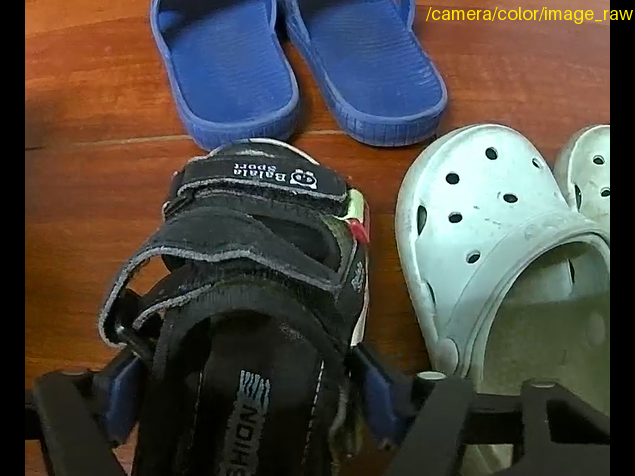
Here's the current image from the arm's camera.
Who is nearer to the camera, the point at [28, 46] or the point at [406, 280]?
The point at [406, 280].
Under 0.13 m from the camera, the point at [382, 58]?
Nope.
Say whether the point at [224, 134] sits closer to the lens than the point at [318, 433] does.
Nope.
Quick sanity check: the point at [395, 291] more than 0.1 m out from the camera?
Yep.
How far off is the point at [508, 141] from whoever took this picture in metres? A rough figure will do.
0.22 m, roughly.
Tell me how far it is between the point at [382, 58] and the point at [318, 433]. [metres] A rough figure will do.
Roughly 0.22 m.
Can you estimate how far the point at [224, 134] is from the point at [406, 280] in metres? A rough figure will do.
It's about 0.11 m.
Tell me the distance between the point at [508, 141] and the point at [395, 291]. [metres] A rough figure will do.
Estimated: 0.09 m.
